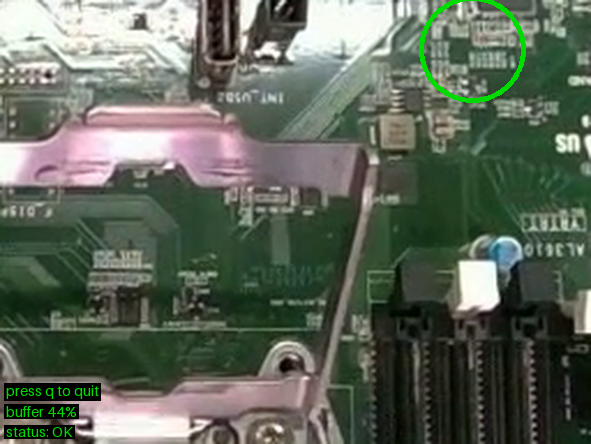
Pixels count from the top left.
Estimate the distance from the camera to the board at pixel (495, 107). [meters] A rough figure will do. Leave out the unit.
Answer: 0.19
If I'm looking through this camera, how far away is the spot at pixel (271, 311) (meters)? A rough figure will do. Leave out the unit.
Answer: 0.17
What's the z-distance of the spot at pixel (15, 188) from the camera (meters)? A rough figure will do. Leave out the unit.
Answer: 0.17
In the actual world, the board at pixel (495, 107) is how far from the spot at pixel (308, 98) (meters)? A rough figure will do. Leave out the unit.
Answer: 0.04
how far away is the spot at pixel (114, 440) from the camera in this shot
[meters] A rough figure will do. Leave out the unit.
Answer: 0.16
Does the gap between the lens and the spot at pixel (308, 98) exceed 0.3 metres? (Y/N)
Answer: N
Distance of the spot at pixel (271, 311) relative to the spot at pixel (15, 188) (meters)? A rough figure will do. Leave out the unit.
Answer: 0.05
